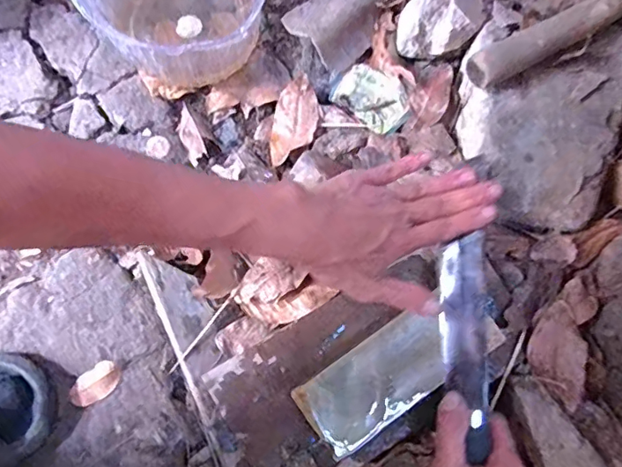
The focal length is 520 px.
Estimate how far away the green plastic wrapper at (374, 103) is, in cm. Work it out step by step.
Edge pixels: (343, 75), (406, 120)
Physical size ≈ 8.1 cm
Size in pixels = √((406 - 343)² + (120 - 75)²) = 77 px
Distance = focal length · physical size / size in pixels = 520 · 8.1 / 77 = 54.7 cm
